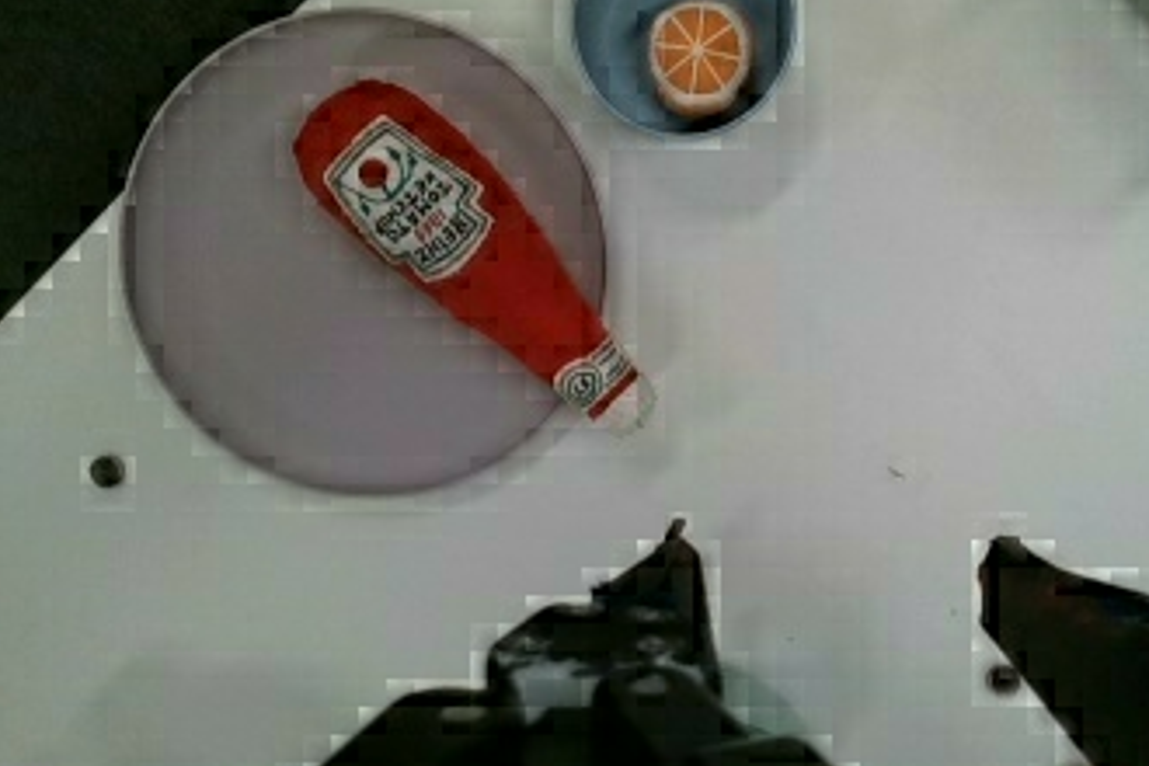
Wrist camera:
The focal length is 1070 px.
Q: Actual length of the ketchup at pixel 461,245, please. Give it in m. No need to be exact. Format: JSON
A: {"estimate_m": 0.21}
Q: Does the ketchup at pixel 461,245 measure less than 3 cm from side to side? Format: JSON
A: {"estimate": false}
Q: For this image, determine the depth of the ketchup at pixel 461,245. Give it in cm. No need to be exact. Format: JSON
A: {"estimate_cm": 51}
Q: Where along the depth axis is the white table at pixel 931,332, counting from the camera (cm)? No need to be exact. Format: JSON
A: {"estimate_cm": 56}
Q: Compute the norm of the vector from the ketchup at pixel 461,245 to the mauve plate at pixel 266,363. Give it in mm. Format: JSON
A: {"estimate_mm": 117}
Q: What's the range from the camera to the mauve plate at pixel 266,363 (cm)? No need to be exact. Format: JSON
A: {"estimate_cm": 53}
